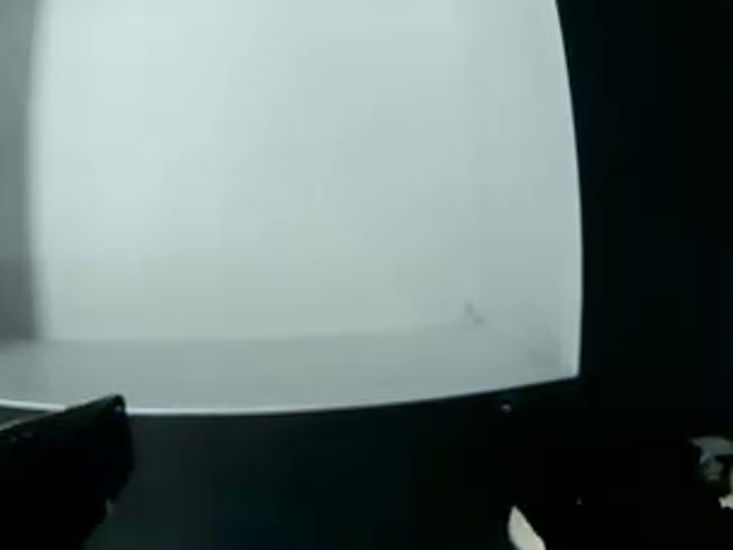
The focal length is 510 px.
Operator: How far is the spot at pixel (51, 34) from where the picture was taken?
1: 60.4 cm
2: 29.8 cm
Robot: 2: 29.8 cm
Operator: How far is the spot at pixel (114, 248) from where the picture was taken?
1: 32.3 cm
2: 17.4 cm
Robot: 1: 32.3 cm
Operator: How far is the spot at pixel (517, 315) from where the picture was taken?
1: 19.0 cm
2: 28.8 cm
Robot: 2: 28.8 cm
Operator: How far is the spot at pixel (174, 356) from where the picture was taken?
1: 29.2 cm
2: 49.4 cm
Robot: 1: 29.2 cm
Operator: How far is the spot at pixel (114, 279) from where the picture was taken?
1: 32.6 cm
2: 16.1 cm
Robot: 1: 32.6 cm
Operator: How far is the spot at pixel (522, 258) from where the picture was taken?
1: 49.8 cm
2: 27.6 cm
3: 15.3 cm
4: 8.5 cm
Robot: 2: 27.6 cm
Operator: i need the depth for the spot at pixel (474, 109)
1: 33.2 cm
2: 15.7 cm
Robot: 1: 33.2 cm
